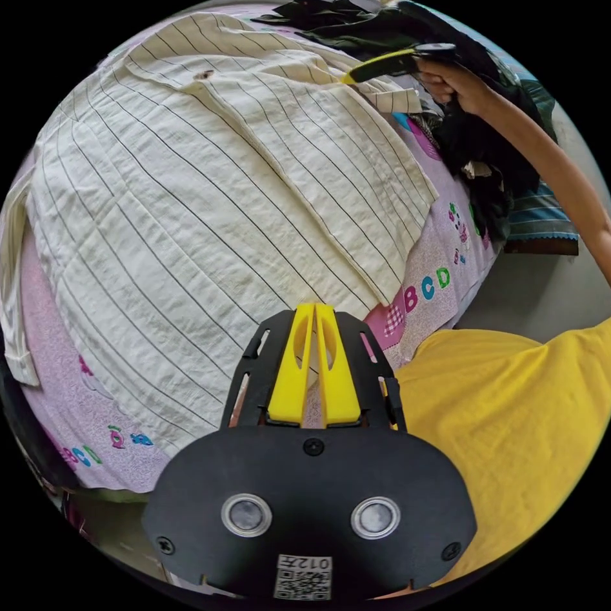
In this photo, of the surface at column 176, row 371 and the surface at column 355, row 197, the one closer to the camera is the surface at column 176, row 371.
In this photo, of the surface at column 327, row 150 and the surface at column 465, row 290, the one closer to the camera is the surface at column 327, row 150.
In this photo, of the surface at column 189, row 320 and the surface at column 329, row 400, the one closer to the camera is the surface at column 329, row 400.
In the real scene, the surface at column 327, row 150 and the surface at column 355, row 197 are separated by 0.057 m, point to point.
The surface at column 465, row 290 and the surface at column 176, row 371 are 0.506 m apart.
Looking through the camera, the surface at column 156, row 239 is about 0.097 m away.
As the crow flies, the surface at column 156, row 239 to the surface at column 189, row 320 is 0.063 m.
